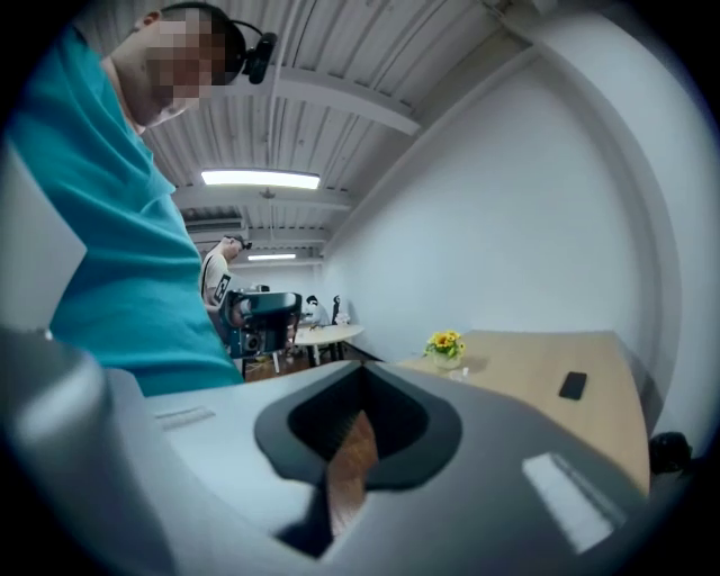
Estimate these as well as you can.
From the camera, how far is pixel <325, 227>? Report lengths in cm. 419.4 centimetres
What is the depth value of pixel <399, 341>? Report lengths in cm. 205.8 centimetres
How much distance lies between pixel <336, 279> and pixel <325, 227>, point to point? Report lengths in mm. 1403 millimetres
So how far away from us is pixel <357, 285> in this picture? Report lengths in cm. 301.5 centimetres
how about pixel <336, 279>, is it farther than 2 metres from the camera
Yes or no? yes
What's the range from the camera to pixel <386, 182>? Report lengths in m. 2.007 metres
